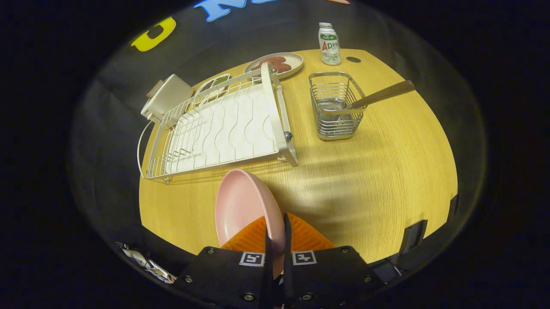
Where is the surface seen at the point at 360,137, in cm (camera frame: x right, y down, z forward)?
(15.3, -4.9, 23.0)

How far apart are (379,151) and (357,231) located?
0.16m

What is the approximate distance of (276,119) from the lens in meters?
0.16

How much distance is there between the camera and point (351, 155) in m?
0.22

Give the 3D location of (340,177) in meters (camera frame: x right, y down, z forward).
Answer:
(0.101, 0.032, 0.216)

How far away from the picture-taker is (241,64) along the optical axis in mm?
480

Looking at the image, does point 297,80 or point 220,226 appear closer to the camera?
point 220,226

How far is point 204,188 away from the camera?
0.913ft

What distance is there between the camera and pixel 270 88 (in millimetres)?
161

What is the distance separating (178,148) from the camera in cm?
34.8

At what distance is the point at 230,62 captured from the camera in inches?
17.96

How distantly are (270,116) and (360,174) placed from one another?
177 millimetres

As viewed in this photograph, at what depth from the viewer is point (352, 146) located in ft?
0.75

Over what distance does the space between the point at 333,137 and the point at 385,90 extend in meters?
0.14

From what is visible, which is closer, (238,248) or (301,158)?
(238,248)

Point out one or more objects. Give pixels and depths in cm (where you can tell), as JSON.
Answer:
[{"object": "small divided tray", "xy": [221, 80], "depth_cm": 42.0}, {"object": "pink plate", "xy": [245, 206]}, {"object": "spoon", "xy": [377, 95], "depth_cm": 11.8}, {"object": "dish rack", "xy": [224, 126], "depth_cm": 32.3}, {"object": "small bottle", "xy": [329, 43]}, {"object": "yellow wooden worktop", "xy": [387, 172], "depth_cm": 19.2}]

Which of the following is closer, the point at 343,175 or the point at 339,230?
the point at 339,230

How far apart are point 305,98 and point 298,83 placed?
0.08 m
